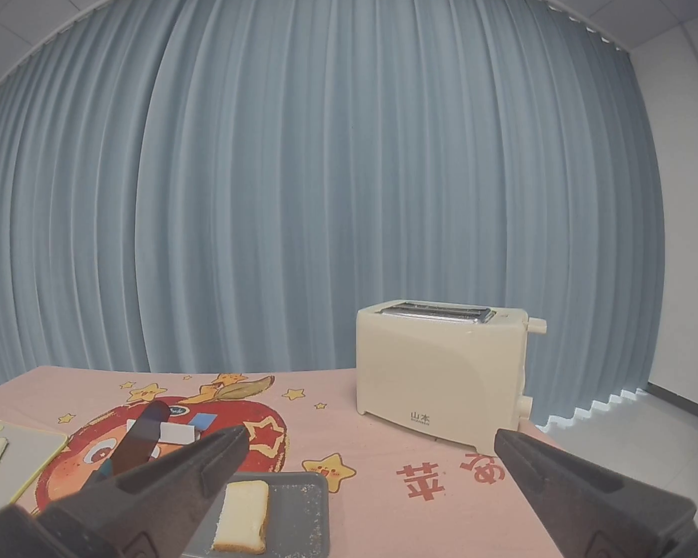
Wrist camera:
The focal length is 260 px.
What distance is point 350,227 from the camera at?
1010 millimeters

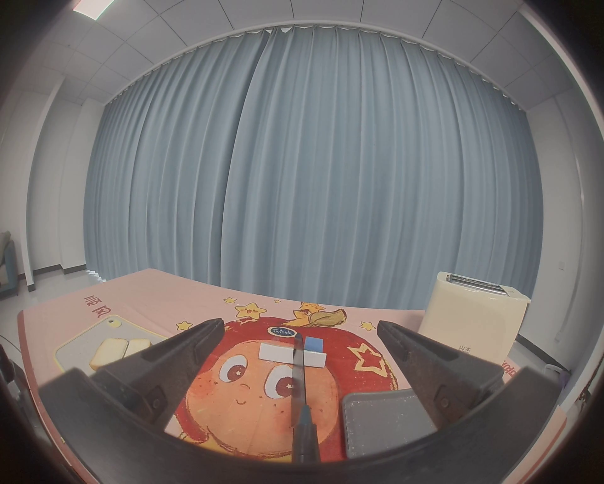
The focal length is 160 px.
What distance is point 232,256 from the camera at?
1003 millimeters

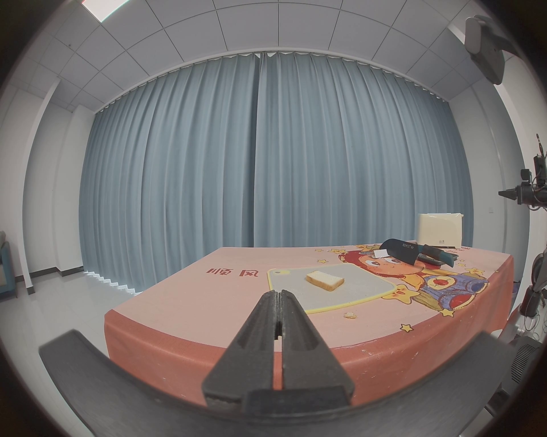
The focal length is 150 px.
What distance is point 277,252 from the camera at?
600 millimeters

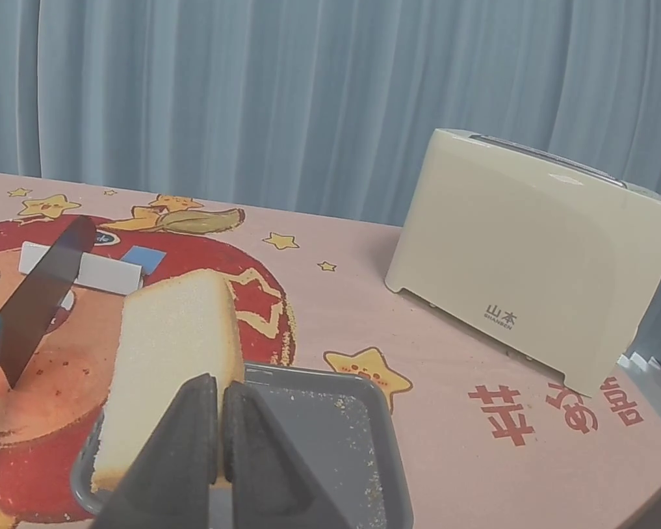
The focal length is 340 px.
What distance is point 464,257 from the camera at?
296 millimeters

